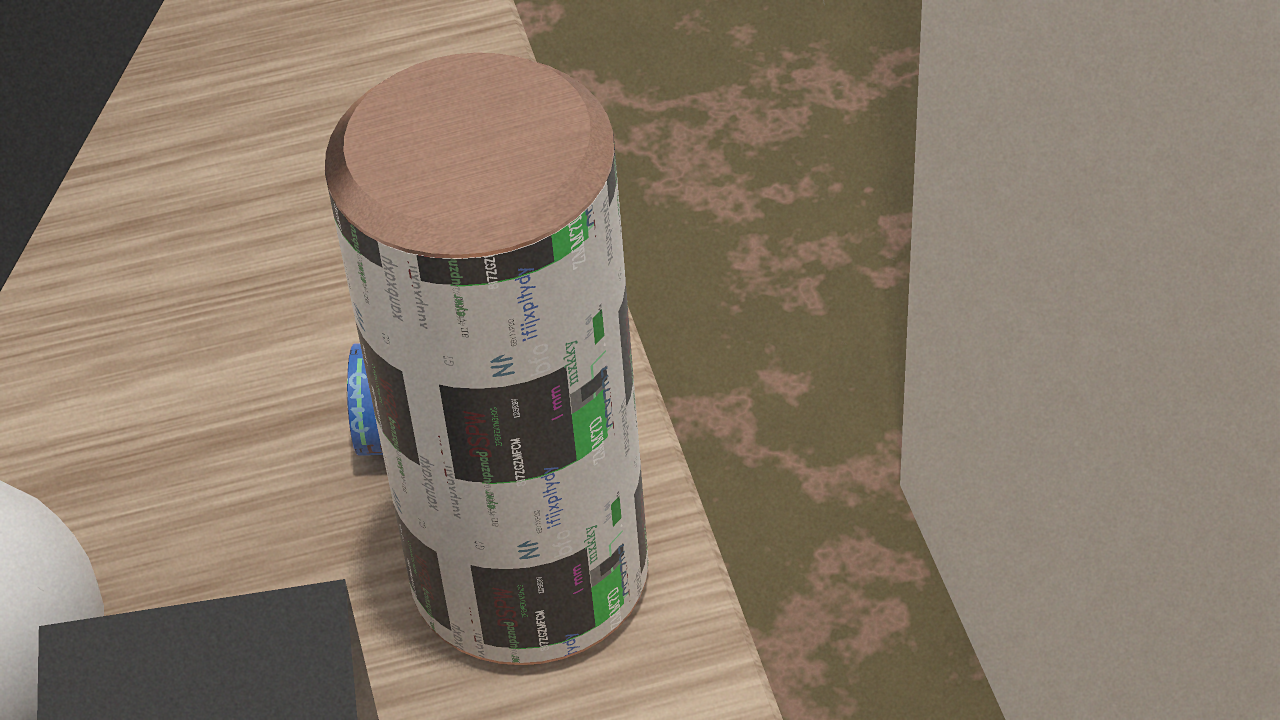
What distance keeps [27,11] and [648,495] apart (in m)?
0.251

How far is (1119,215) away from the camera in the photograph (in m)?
1.099

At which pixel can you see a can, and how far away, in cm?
(497, 348), 43.9 cm

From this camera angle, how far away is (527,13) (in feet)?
6.544

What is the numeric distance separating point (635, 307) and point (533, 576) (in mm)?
1277

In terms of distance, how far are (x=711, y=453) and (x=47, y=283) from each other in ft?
3.565

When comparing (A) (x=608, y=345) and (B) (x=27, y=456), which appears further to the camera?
(B) (x=27, y=456)

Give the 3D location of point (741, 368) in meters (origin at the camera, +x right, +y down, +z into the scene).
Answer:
(0.073, 0.006, 1.720)

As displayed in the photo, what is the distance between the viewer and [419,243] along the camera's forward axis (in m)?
0.421

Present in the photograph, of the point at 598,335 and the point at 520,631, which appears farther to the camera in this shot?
the point at 520,631

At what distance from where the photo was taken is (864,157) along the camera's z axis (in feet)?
6.097

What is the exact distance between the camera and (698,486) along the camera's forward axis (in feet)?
5.412

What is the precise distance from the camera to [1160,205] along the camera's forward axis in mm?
1046

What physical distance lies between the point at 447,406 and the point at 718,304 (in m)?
1.315

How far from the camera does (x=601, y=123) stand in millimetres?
438

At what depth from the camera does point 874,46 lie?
194.4 cm

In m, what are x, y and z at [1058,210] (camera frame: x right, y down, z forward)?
(0.206, -0.074, 1.181)

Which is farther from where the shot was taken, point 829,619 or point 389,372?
point 829,619
